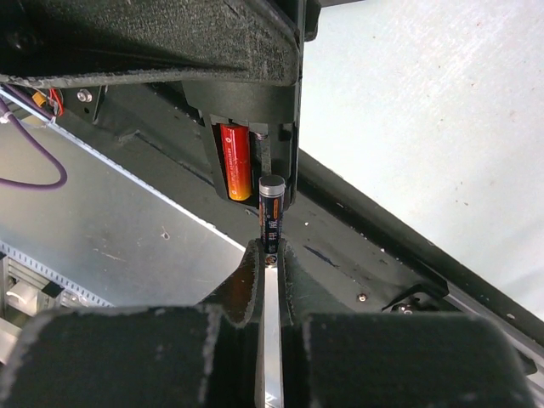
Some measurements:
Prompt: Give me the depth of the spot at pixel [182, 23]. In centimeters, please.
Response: 9 centimeters

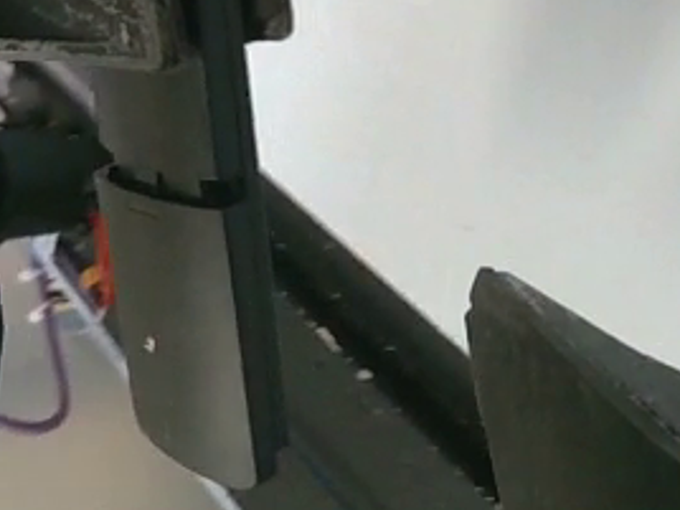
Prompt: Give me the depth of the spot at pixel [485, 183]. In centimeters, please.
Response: 38 centimeters

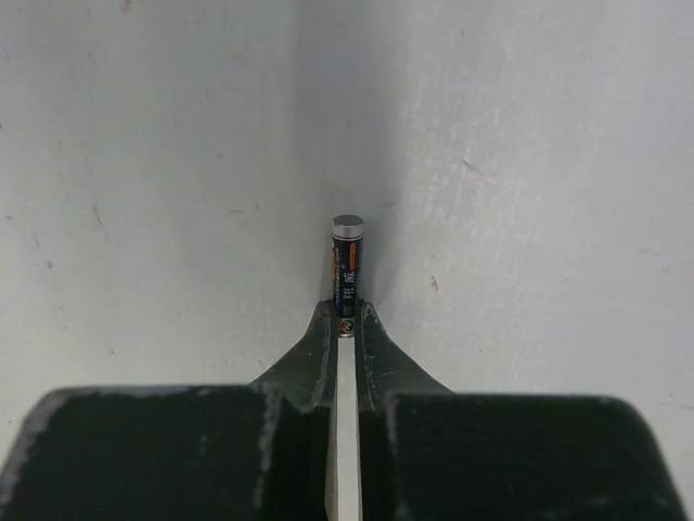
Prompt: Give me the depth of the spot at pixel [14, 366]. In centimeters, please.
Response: 17 centimeters

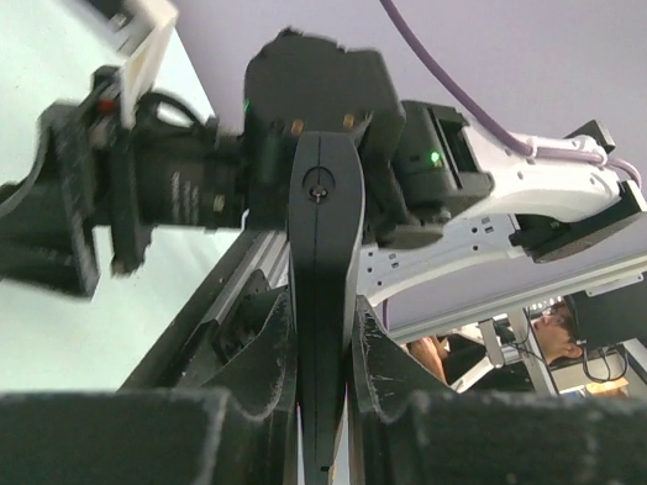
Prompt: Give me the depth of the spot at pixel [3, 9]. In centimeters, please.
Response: 39 centimeters

